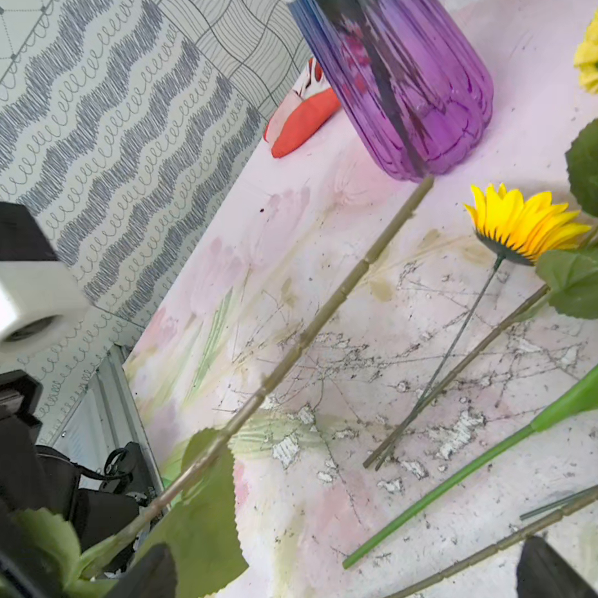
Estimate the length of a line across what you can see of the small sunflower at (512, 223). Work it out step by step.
Actual span: about 5.9 cm
Endpoints: (472, 217), (579, 235)
Span in the image = sqrt((579 - 472)^2 + (235 - 217)^2) = 109 px
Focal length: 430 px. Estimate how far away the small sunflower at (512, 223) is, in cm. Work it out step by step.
Depth = focal length * actual span / span in the image = 430 * 5.9 / 109 = 23.3 cm
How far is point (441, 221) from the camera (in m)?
0.337
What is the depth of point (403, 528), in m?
0.263
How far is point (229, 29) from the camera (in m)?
0.578
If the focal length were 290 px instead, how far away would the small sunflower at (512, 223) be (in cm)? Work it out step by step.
Depth = focal length * actual span / span in the image = 290 * 5.9 / 109 = 15.7 cm
